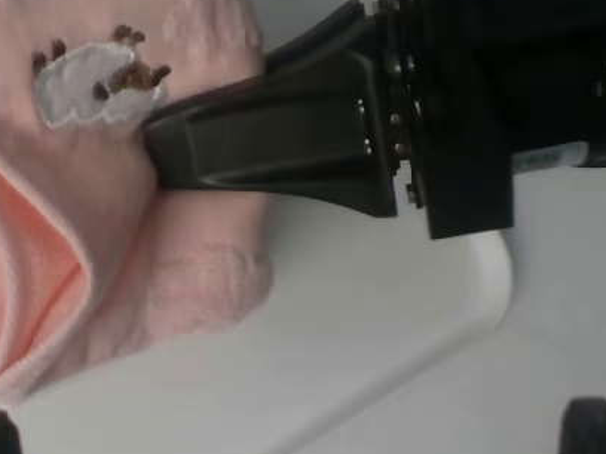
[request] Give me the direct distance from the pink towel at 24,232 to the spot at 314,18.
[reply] roughly 204 mm
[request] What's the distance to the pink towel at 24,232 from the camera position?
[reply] Looks like 250 mm.
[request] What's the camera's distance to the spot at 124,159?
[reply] It's roughly 258 mm from the lens.
